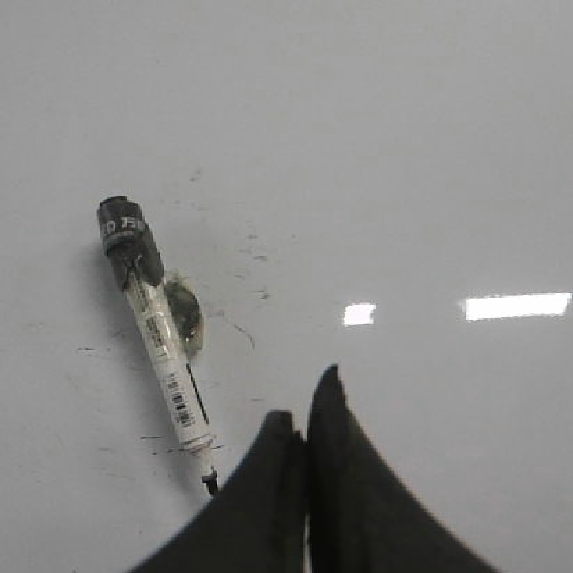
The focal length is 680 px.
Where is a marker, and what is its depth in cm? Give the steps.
Position in the image: (127, 239)
Edges: (111, 197), (216, 478)
Span in the image = √((216 − 111)² + (478 − 197)²) = 300 px
True span ≈ 13.1 cm
Depth = focal length × true span / span in the image = 680 × 13.1 / 300 = 29.7 cm
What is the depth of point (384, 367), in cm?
31.8
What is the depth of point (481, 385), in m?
0.317
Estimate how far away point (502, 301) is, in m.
0.325
